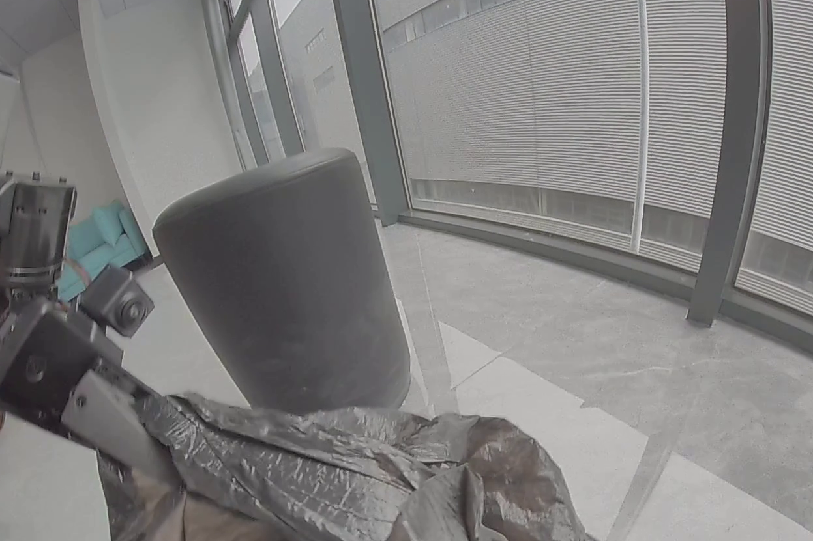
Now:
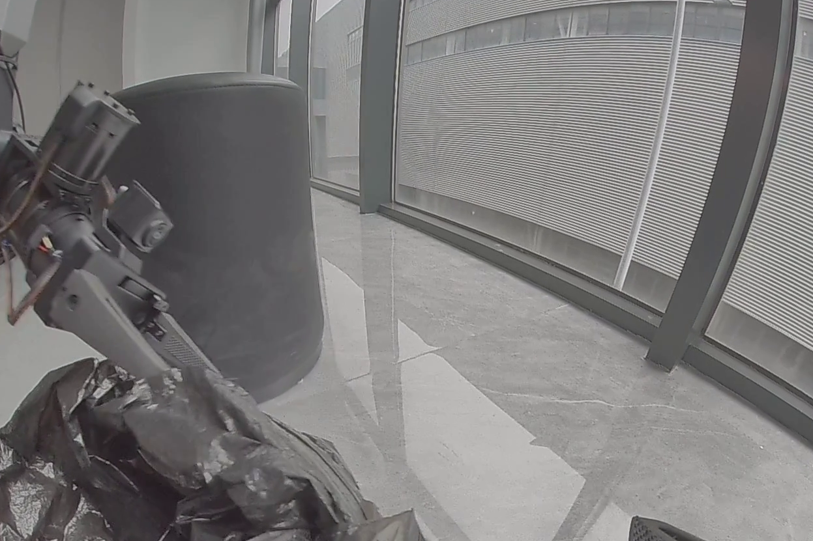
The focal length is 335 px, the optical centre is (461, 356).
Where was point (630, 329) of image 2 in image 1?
[668, 293]
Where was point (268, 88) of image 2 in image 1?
[337, 166]
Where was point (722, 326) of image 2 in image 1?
[749, 276]
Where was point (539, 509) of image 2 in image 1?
[632, 466]
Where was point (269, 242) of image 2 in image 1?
[366, 298]
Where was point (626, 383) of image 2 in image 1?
[675, 346]
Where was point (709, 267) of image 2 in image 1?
[729, 231]
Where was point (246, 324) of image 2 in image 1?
[360, 370]
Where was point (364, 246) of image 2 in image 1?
[401, 261]
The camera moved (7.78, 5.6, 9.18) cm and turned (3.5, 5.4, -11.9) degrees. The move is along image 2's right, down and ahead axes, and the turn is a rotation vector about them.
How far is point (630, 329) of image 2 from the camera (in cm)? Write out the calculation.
Match in image 1: (668, 293)
Lens distortion: too large to triangulate
Estimated depth ~ 77.0 cm
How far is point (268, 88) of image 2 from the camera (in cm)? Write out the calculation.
Match in image 1: (337, 166)
Lens distortion: too large to triangulate
Estimated depth ~ 28.5 cm
